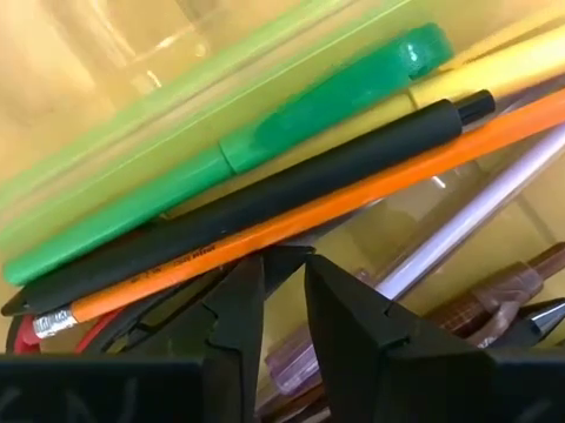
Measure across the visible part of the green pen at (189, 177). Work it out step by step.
Actual size ≈ 13.9 cm
Endpoints: (6, 279), (444, 37)
Size in the image = √((444 - 6)² + (279 - 37)²) = 500 px
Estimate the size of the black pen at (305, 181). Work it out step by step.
Actual size ≈ 14.9 cm
Endpoints: (2, 314), (493, 100)
Size in the image = √((493 - 2)² + (314 - 100)²) = 536 px
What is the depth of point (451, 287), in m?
0.11
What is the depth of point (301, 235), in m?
0.11
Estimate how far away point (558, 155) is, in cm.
9.6
